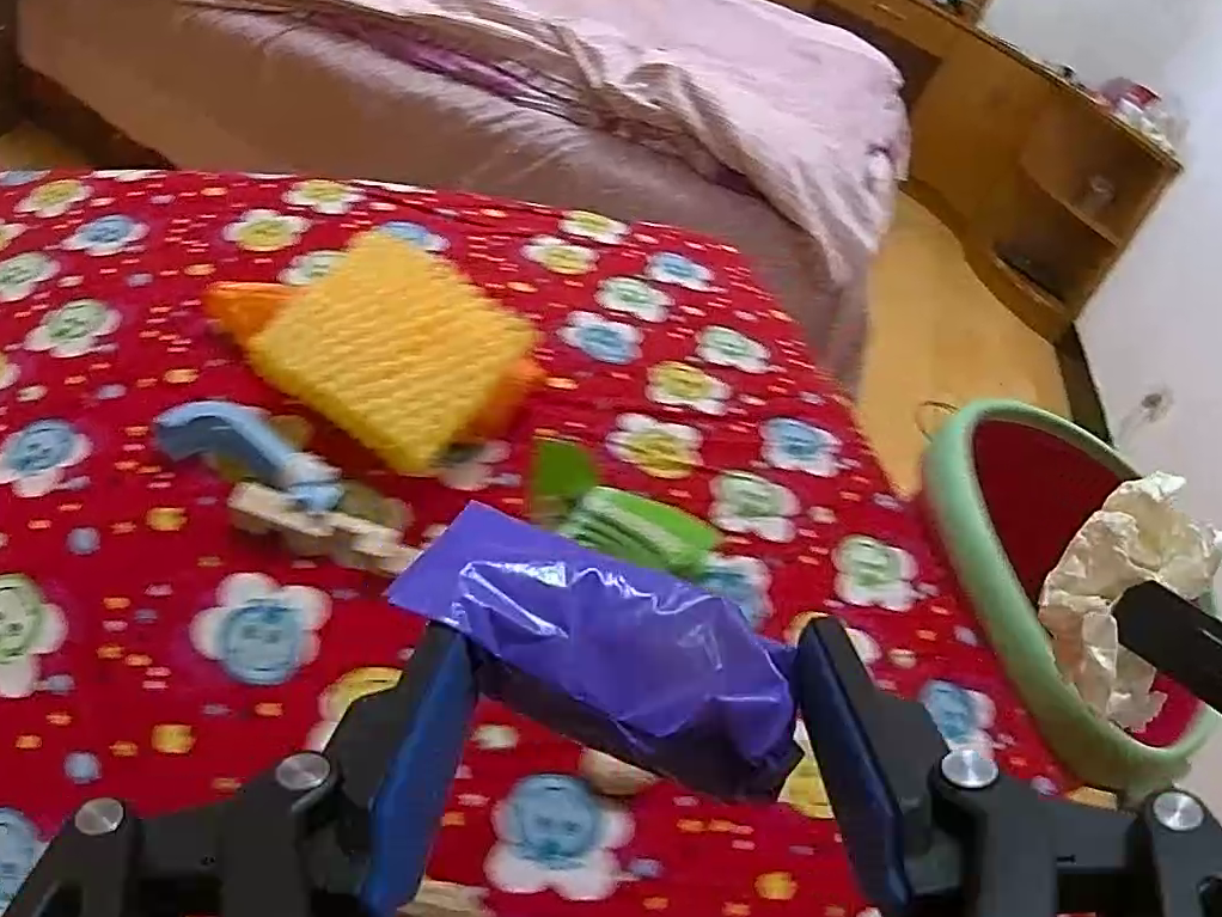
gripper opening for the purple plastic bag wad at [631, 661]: 1.2 inches
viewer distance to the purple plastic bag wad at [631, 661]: 4.4 inches
